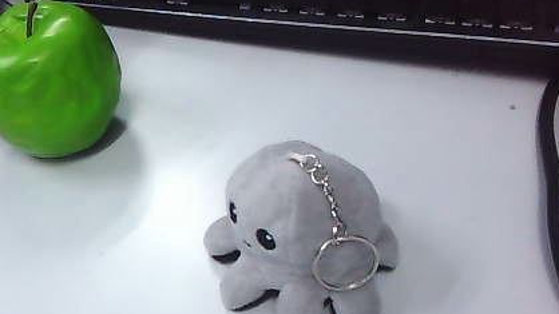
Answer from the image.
Planning a pinch grasp on the octopus located at column 298, row 238: how wide is it? In centimeters, please. -> 6.4 centimetres
the depth at the octopus located at column 298, row 238? In centimeters, please. -> 22.5 centimetres
What's the range from the camera to the green apple located at column 43, row 79? In centimeters, please. -> 29.9 centimetres
